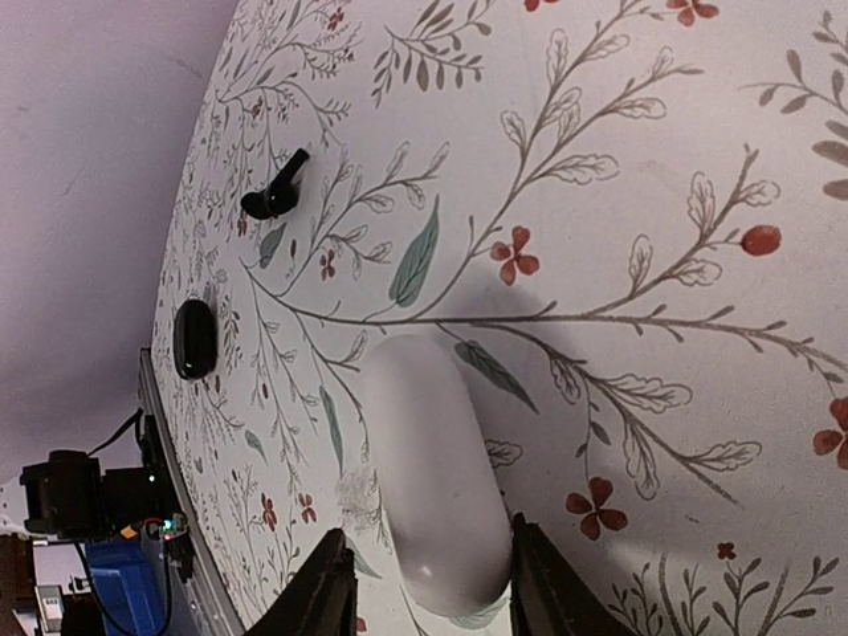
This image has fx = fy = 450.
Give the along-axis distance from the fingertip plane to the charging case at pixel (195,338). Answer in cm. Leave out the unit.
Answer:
17.1
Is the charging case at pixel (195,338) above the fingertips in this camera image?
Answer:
yes
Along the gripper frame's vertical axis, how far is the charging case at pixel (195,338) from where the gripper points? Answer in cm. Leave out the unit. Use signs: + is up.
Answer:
-3.8
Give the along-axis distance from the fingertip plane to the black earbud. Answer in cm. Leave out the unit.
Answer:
13.4
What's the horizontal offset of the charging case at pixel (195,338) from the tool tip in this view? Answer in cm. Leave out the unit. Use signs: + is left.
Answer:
+14.8
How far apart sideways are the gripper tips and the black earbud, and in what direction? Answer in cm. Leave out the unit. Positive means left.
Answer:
+7.3
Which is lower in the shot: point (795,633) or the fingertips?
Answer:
point (795,633)
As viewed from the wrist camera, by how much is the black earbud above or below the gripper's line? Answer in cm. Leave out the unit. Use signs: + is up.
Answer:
+5.1
